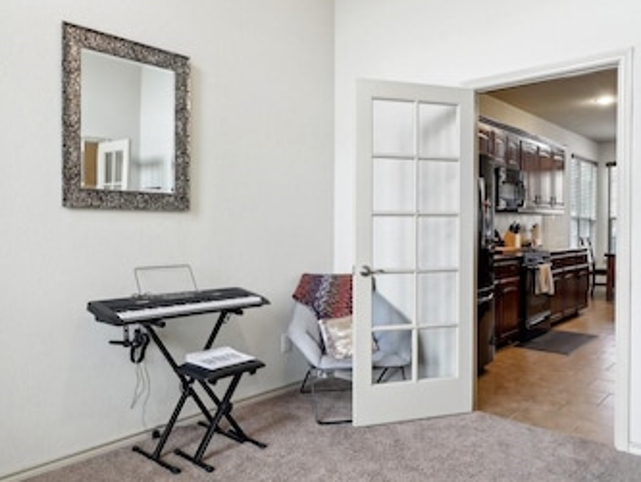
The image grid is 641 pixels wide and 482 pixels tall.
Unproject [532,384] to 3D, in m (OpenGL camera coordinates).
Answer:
(1.60, -1.09, -4.08)

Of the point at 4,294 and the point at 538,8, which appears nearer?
the point at 4,294

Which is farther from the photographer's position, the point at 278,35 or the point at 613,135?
the point at 613,135

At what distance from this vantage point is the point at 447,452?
283 cm

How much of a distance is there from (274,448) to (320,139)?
2243mm

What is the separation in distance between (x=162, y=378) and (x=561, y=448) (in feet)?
7.35

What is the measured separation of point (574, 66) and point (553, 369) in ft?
8.63

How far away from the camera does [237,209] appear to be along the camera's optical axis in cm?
338

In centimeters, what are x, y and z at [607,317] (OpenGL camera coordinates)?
(377, -101, -717)

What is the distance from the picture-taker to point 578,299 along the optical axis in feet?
23.4

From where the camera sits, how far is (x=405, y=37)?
3.71 metres

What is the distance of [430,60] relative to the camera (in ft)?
11.8

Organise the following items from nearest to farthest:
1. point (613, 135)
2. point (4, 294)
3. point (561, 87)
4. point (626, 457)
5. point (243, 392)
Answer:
point (4, 294) < point (626, 457) < point (243, 392) < point (561, 87) < point (613, 135)

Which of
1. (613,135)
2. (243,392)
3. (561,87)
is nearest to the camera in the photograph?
(243,392)

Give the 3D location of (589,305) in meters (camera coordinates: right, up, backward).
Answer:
(4.06, -0.98, -8.18)

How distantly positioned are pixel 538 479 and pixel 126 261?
235 cm

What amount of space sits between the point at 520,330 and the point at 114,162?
14.6ft

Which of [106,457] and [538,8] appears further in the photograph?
[538,8]

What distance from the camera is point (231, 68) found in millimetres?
3327

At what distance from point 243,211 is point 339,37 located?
1681mm

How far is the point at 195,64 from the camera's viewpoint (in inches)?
122

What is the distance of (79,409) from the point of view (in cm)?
261

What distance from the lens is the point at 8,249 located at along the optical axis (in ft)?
7.68
